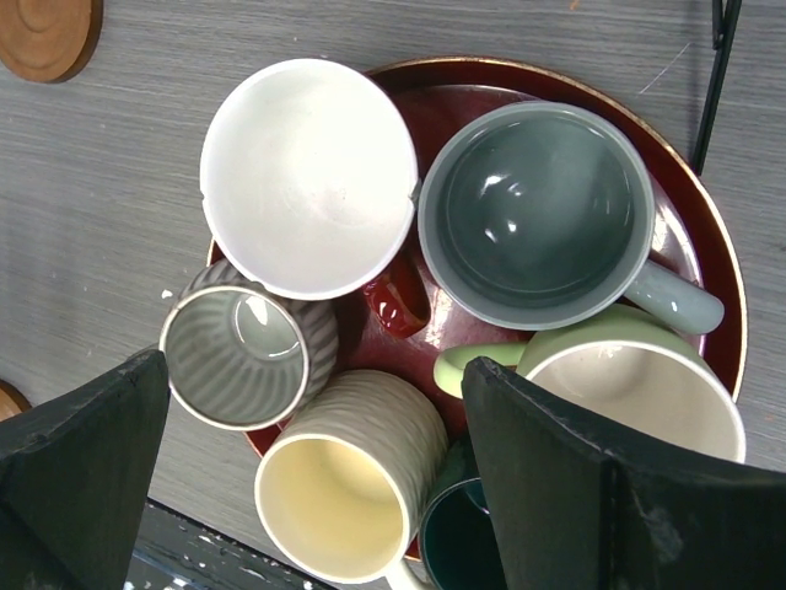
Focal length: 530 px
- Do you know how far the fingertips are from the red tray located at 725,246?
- 0.21 m.
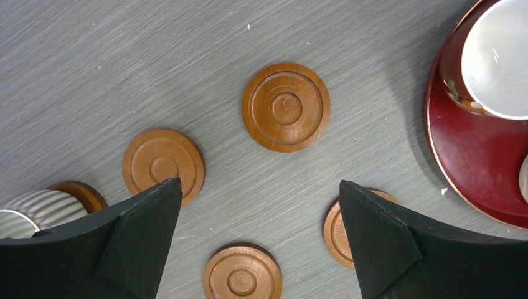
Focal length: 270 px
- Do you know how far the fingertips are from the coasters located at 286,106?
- 0.20 m.
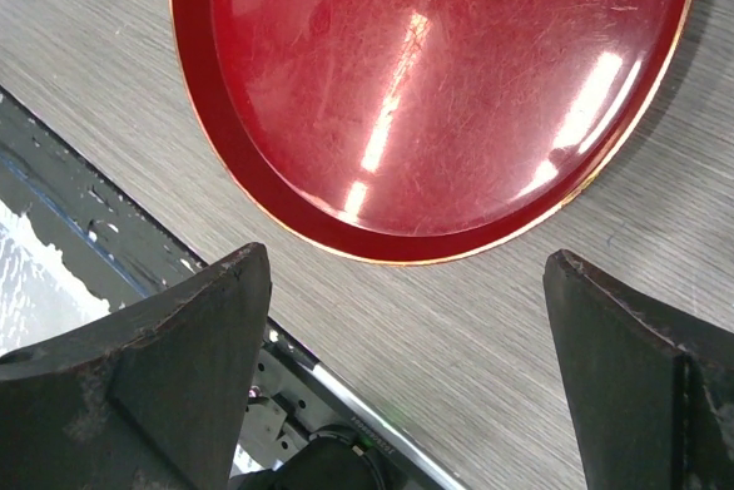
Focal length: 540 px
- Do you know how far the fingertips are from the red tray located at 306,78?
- 0.21 m.
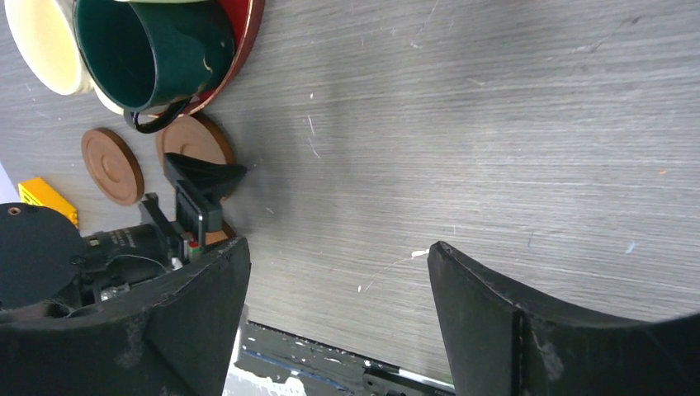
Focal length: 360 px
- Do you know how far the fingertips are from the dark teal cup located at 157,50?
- 0.19 m.
